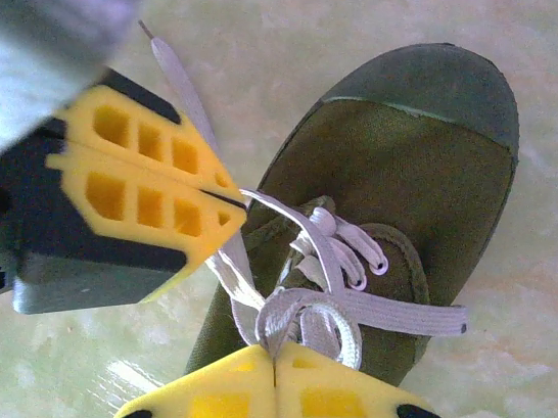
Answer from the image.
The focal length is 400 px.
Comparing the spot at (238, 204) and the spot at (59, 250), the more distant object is the spot at (238, 204).
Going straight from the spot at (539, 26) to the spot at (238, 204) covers 0.194 m.
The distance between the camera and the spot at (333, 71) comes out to 0.226 m.
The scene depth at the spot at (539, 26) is 0.208 m.
